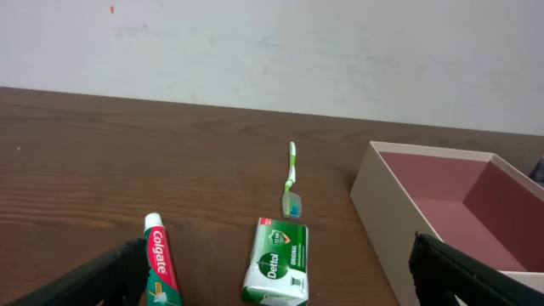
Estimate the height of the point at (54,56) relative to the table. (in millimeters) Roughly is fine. 73
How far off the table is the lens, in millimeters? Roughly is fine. 247
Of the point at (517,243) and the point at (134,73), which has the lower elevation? point at (517,243)
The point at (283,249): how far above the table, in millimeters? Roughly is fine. 29
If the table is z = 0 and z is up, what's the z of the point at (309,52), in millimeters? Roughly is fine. 138
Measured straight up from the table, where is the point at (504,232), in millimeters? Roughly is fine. 16
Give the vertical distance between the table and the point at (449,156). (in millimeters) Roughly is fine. 79
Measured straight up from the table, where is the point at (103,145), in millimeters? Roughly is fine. 0
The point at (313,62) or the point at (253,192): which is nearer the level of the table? point at (253,192)
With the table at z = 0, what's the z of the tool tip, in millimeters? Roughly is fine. 169
